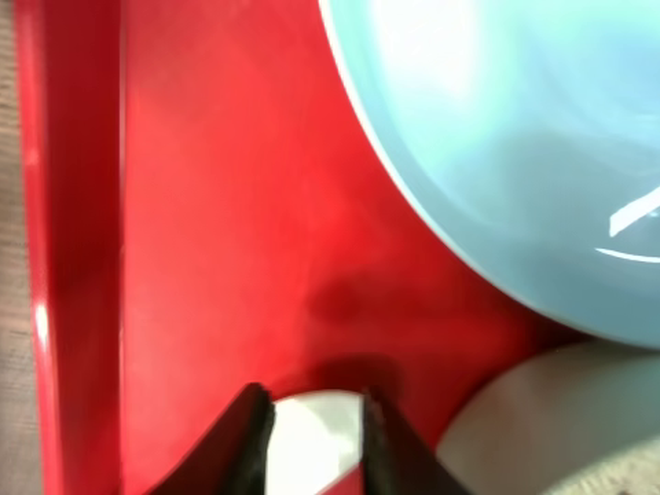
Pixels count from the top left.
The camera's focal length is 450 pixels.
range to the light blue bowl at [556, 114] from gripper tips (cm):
9
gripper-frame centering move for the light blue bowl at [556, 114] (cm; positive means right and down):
(6, -6)
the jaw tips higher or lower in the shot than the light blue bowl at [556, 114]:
lower
